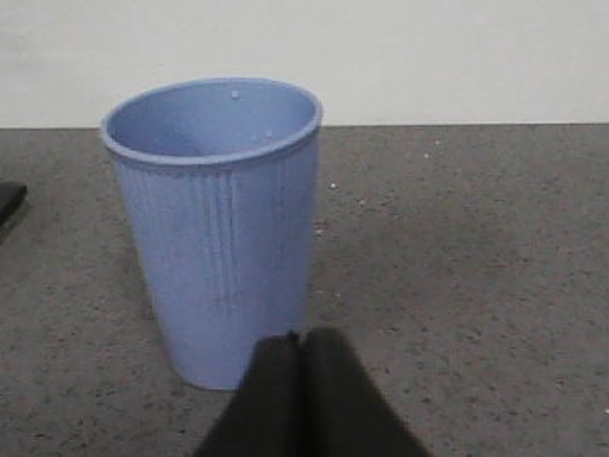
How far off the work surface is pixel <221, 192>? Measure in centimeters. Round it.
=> about 10 centimeters
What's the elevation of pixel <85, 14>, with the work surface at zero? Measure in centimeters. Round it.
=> about 8 centimeters
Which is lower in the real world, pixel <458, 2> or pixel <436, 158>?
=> pixel <436, 158>
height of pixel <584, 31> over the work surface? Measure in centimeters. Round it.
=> about 6 centimeters
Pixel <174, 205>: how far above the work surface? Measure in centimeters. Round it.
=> about 9 centimeters
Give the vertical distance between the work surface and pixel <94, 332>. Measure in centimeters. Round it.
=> about 0 centimeters
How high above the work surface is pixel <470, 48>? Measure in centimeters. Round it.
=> about 5 centimeters
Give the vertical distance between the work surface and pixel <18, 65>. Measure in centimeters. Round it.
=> about 5 centimeters
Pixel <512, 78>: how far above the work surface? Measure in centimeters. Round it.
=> about 3 centimeters
